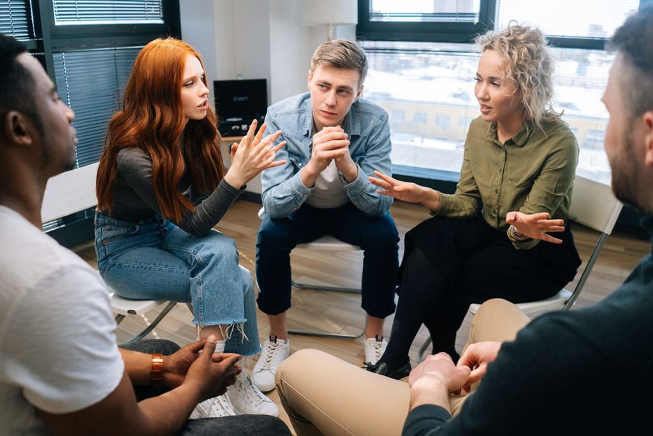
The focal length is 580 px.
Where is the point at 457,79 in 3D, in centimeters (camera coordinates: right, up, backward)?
(91, 96, -405)

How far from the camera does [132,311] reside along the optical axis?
71.9 inches

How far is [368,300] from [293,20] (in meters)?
2.42

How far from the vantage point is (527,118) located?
6.66ft

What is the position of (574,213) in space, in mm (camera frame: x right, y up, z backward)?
(881, 16, -2068)

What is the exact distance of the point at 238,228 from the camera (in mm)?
3803

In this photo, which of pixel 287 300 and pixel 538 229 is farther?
pixel 287 300

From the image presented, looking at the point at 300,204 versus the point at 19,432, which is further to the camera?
the point at 300,204

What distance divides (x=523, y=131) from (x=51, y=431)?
1707mm

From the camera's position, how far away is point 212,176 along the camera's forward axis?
6.94ft

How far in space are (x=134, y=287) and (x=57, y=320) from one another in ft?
3.47

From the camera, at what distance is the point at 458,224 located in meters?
2.10

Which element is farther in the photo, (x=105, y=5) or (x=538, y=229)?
(x=105, y=5)

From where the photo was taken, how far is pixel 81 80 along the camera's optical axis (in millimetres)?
3441

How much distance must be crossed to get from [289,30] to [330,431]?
3248 mm

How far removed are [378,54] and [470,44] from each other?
0.70 metres

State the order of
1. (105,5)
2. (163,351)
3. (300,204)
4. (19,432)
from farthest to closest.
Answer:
(105,5) > (300,204) > (163,351) > (19,432)

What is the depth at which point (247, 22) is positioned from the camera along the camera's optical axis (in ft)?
12.8

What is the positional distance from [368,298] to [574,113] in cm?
225

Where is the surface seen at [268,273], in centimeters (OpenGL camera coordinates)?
(-22, -21, -222)

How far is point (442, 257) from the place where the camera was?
1994 millimetres

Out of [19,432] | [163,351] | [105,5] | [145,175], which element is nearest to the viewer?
[19,432]

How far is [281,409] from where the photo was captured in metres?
2.07
